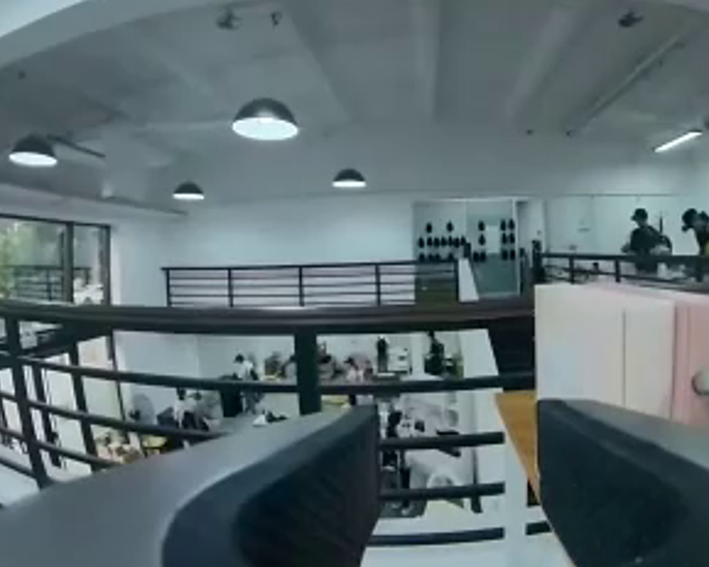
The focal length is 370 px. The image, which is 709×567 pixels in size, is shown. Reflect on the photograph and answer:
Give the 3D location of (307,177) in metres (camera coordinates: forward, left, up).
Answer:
(6.530, 0.866, 1.841)

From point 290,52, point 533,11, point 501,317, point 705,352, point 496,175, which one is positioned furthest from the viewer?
point 496,175

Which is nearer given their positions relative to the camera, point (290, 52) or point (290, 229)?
point (290, 52)

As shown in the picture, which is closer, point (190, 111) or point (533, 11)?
point (533, 11)

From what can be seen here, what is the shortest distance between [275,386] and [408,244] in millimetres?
5752

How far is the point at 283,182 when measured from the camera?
6588mm

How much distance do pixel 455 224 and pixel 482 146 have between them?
1.535m

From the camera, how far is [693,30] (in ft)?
7.173

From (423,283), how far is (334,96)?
360.5 cm

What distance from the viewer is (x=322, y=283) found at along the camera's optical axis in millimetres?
7029

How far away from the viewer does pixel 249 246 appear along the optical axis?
7.076 m

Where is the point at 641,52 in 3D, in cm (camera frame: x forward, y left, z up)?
(289.0, -318.3, 261.8)

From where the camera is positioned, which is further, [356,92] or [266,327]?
[356,92]

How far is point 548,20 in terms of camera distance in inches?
111.14

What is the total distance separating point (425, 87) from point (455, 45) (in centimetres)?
109.1

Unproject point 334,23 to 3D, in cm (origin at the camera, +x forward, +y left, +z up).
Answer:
(327.8, 31.8, 259.8)

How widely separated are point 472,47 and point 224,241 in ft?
18.032

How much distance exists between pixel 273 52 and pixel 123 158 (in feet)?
7.819

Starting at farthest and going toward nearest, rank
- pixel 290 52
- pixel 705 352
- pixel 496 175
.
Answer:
pixel 496 175 > pixel 290 52 > pixel 705 352

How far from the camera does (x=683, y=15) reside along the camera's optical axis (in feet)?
6.873

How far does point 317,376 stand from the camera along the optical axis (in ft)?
3.677

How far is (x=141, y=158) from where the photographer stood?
15.473ft

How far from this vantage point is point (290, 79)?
4.312 meters
